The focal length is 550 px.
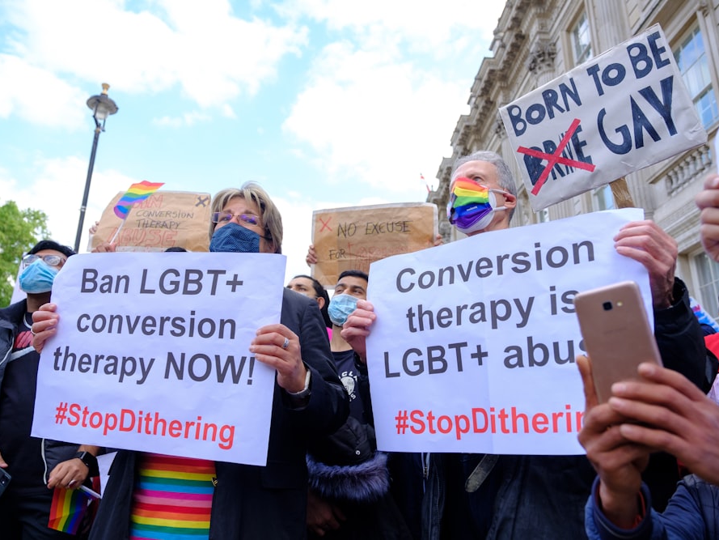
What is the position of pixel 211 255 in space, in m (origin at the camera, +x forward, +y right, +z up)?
(2.26, -0.60, 0.06)

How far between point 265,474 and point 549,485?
3.25 feet

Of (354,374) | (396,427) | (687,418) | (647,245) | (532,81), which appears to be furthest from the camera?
(532,81)

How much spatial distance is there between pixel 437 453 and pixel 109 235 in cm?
408

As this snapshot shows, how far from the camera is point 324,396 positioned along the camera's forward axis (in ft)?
6.64

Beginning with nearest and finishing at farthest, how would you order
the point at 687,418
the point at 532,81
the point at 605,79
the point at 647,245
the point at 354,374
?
the point at 687,418 < the point at 647,245 < the point at 605,79 < the point at 354,374 < the point at 532,81

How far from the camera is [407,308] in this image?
217cm

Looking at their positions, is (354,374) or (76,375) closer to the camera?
(76,375)

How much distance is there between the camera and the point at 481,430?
183cm

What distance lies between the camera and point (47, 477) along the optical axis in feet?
9.27

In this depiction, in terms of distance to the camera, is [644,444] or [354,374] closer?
[644,444]

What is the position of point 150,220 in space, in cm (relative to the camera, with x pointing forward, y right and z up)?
(528, -197, 47)

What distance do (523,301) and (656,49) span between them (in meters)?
1.31

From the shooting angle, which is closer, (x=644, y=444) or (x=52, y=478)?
(x=644, y=444)

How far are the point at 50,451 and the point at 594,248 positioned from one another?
2776mm

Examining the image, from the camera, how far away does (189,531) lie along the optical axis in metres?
2.01

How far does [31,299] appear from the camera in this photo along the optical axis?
339 cm

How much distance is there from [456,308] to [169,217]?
391 cm

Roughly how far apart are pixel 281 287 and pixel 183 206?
3.50 meters

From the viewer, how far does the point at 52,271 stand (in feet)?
11.2

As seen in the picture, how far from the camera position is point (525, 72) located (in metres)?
19.2

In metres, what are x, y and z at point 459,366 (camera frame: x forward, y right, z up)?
(1.96, 0.36, -0.34)

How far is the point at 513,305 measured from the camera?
6.30ft
